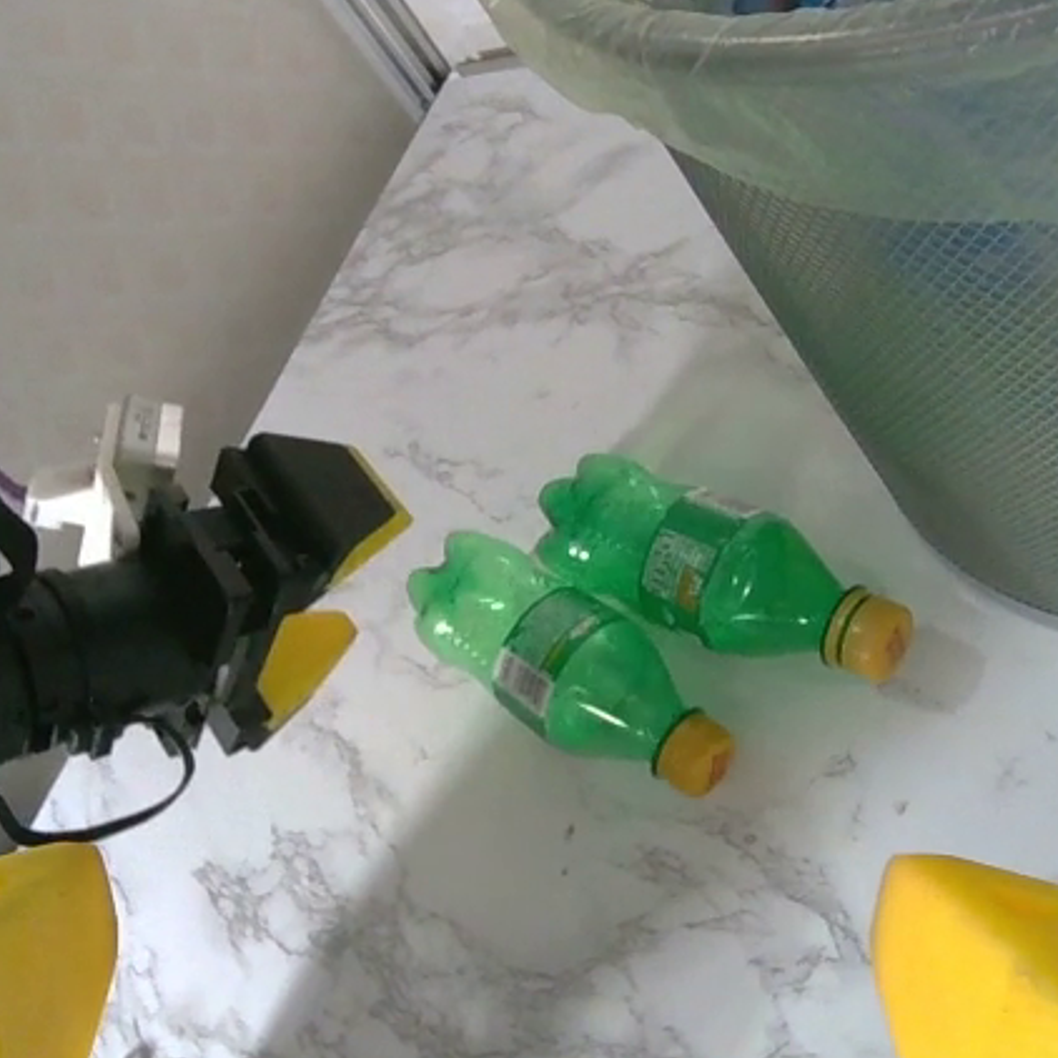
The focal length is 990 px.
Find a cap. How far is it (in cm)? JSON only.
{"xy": [698, 750], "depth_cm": 38.1}
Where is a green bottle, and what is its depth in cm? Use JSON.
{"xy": [565, 663], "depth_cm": 39.5}
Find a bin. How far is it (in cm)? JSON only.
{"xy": [999, 199], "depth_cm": 16.1}
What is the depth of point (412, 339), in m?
0.648
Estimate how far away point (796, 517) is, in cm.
43.3
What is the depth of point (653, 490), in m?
0.409
